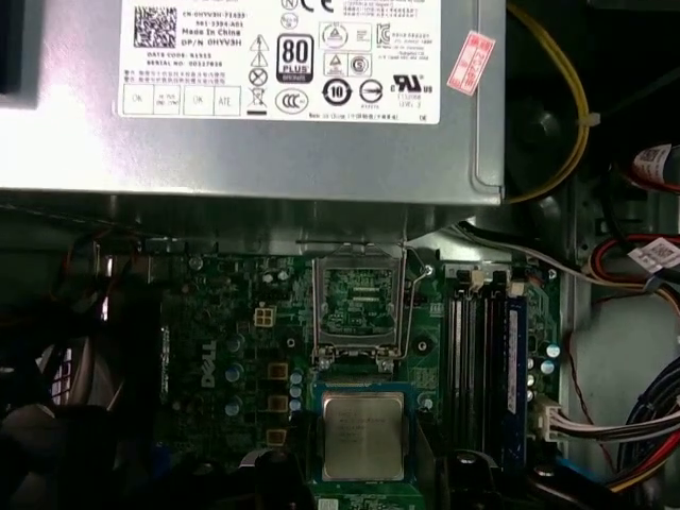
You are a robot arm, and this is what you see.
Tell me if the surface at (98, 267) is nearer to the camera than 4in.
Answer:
no
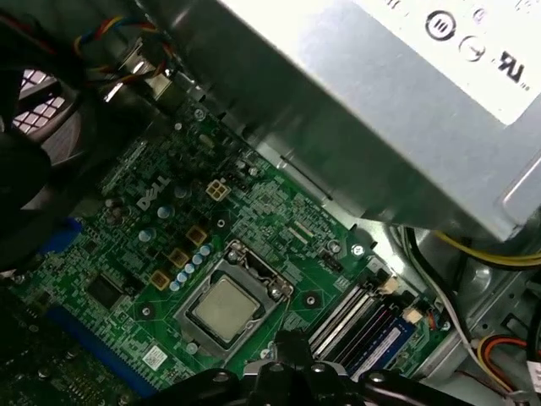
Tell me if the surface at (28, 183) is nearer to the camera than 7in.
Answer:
yes
